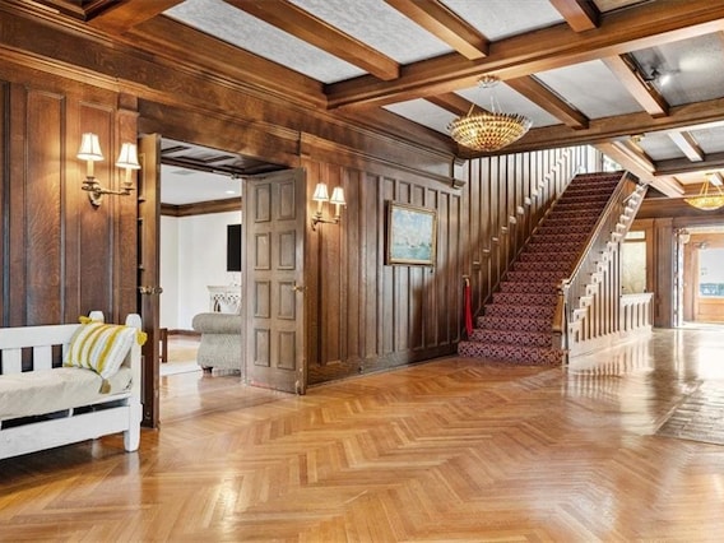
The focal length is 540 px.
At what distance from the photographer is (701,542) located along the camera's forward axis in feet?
7.65

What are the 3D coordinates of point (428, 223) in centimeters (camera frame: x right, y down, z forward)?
(89, -64, 725)

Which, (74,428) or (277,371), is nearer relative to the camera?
(74,428)

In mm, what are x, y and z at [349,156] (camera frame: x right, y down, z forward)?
(-135, -1295, 6115)

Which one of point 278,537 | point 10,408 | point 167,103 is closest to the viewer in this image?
point 278,537

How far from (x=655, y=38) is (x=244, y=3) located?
2908mm

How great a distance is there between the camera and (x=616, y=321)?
9.48m

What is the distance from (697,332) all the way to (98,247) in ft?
40.1

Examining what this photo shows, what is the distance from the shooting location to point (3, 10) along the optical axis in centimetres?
343

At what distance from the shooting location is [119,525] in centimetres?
248

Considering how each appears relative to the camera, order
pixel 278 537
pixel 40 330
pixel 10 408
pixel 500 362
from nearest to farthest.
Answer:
pixel 278 537 < pixel 10 408 < pixel 40 330 < pixel 500 362

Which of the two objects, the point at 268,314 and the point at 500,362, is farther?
the point at 500,362

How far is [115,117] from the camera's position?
3996 mm

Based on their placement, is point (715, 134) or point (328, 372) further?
point (715, 134)

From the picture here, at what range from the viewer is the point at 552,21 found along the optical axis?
13.4ft

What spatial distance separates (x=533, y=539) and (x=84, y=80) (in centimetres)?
393

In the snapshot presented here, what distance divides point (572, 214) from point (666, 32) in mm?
6855

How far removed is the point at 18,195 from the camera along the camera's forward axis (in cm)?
348

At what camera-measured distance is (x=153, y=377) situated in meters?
4.06

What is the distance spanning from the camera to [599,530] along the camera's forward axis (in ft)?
8.00

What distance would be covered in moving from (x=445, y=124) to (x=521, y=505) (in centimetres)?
517

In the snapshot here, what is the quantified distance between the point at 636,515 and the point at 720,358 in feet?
21.0

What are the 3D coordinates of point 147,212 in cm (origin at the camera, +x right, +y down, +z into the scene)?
(-161, -44, 409)
